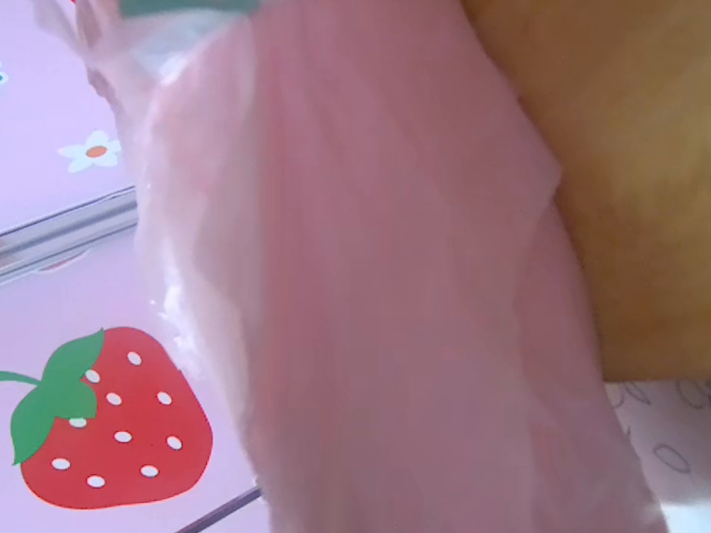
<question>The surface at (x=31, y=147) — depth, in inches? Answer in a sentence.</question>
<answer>Measured from the camera, the surface at (x=31, y=147) is 24.1in away.</answer>
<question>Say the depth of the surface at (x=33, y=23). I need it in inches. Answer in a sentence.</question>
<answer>The surface at (x=33, y=23) sits 19.3in from the camera.</answer>
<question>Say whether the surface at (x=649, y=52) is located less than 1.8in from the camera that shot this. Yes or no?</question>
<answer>No</answer>
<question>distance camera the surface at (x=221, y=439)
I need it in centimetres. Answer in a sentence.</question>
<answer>The estimated depth of the surface at (x=221, y=439) from the camera is 69.4cm.</answer>
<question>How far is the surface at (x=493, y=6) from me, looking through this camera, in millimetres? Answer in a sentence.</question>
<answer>The distance between the lens and the surface at (x=493, y=6) is 91mm.</answer>
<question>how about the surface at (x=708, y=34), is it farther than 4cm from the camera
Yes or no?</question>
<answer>Yes</answer>
